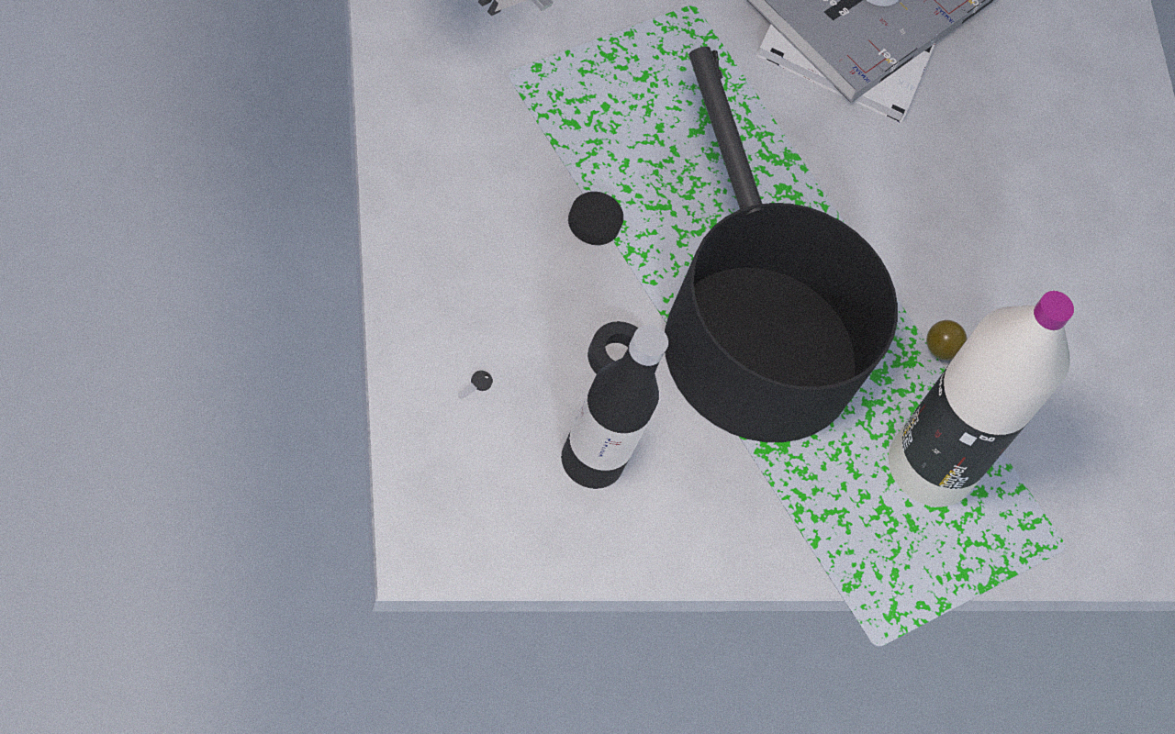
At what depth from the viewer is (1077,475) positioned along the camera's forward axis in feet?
7.268

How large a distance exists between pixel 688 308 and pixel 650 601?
27.1 cm

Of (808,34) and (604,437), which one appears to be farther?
(808,34)

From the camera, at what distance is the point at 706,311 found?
2.208 meters

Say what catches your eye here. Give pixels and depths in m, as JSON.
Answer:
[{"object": "ball", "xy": [945, 339], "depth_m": 2.213}, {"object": "cap", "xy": [596, 217], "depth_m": 2.218}]

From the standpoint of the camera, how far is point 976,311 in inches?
89.86

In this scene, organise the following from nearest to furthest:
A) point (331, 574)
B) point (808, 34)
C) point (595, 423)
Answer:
point (595, 423) < point (808, 34) < point (331, 574)

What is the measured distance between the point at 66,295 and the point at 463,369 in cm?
113.0

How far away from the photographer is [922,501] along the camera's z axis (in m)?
2.158

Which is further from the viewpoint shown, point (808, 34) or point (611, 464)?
point (808, 34)

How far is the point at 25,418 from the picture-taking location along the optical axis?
298.6 centimetres

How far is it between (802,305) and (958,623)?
103.7 cm

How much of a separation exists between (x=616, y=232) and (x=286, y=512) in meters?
0.951

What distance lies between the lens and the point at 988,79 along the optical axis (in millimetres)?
2430

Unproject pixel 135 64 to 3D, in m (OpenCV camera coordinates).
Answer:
(-0.653, -0.437, 3.284)

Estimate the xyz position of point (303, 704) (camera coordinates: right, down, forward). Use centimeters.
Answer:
(-36.0, 42.8, 288.2)

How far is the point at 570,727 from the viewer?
2944 millimetres

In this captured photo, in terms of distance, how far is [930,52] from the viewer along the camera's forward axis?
240.9 cm
